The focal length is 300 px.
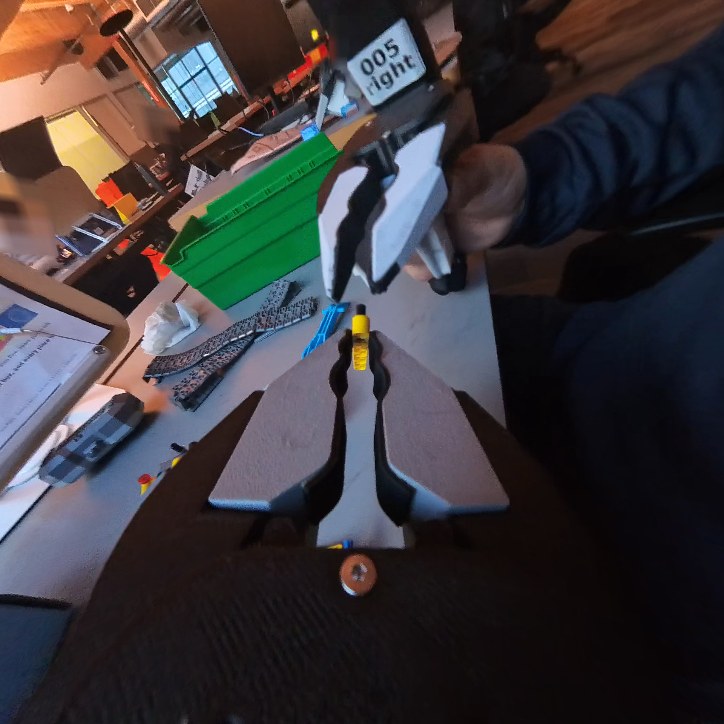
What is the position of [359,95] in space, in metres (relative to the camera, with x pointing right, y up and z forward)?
(-0.005, 0.578, 0.659)

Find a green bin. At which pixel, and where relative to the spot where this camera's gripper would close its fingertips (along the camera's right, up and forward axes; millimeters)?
(254, 235), offset (-143, 154, 252)

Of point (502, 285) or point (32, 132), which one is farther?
point (32, 132)

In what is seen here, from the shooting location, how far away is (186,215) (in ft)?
2.54

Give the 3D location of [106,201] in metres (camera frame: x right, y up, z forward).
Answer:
(-3.302, 2.069, 3.926)

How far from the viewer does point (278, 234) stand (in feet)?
1.35

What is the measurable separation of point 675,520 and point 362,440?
0.16m

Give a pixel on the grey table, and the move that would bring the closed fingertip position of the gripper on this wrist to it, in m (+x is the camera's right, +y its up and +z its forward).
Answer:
(431, 333), offset (0.059, 0.009, 0.105)

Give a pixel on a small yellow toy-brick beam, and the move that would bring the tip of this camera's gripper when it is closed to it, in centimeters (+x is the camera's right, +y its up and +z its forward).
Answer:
(360, 325), offset (0.0, 0.1, -1.7)

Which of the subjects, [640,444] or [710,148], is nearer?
[640,444]

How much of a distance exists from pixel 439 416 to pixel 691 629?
14.1 centimetres

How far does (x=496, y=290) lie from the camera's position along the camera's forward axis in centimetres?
118.1

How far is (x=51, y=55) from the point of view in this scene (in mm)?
4740

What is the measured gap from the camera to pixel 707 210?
0.865 ft

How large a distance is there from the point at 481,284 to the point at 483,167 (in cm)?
9.4

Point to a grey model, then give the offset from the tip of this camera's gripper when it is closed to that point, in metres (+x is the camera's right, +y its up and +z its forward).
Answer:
(98,434), offset (-0.278, -0.092, 0.169)

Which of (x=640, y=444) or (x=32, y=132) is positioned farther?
(x=32, y=132)

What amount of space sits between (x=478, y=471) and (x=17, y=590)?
0.43 m

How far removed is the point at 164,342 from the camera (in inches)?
18.63

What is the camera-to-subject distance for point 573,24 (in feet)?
9.40

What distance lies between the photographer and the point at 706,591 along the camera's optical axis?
11.4 cm
